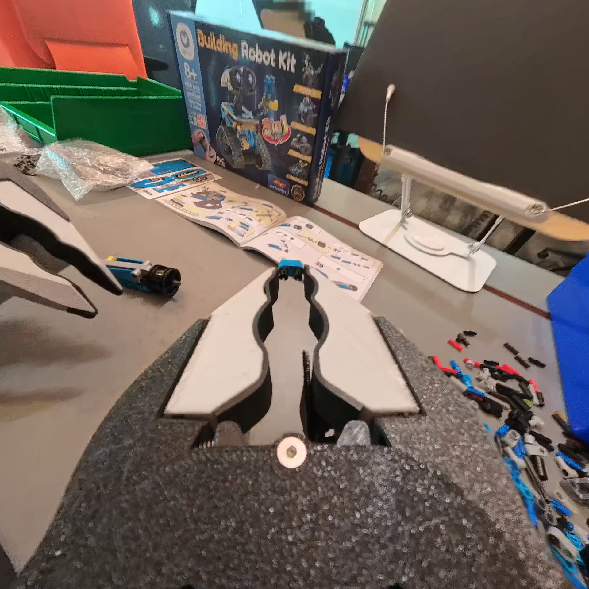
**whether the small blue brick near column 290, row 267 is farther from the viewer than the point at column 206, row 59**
no

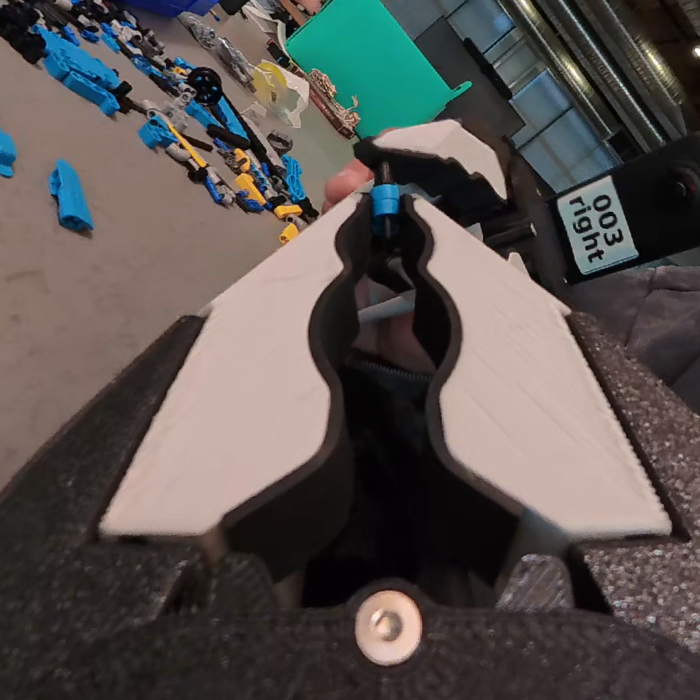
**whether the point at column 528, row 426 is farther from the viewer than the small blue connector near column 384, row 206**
no

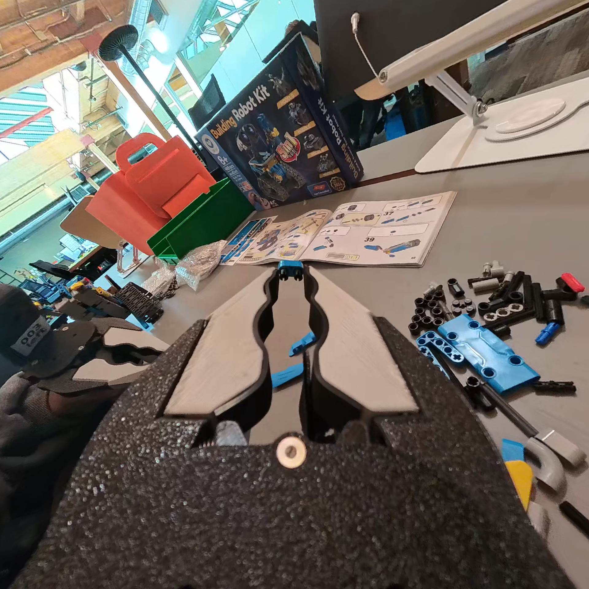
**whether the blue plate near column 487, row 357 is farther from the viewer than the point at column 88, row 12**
no

